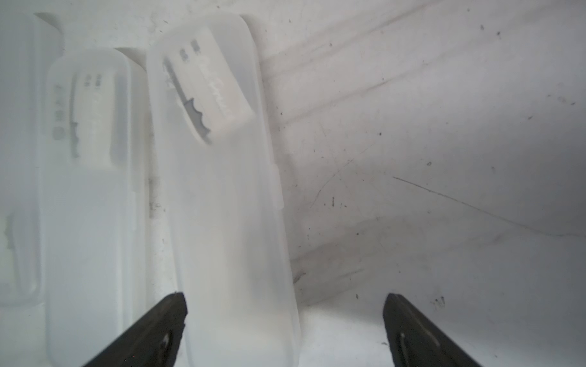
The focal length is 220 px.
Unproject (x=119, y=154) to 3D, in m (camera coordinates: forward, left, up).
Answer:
(0.157, 0.130, 0.020)

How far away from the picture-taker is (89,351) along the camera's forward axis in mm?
159

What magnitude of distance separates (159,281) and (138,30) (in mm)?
174

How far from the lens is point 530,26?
0.123 m

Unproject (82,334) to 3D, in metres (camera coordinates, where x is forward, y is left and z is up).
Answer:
(0.160, 0.161, -0.107)

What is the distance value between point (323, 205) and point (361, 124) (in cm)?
5.2

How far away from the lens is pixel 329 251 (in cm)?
13.6

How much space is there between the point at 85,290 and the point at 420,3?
0.966 feet

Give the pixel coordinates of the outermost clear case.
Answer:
(224, 190)

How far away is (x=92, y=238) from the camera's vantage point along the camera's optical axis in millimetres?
159

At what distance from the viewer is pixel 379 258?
132mm

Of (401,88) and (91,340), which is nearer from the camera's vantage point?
(401,88)

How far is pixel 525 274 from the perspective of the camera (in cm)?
12.1

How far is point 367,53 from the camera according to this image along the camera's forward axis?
0.135m

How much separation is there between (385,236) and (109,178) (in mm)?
198

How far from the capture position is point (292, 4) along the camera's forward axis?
5.58 inches

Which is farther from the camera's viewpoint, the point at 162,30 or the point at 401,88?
the point at 162,30
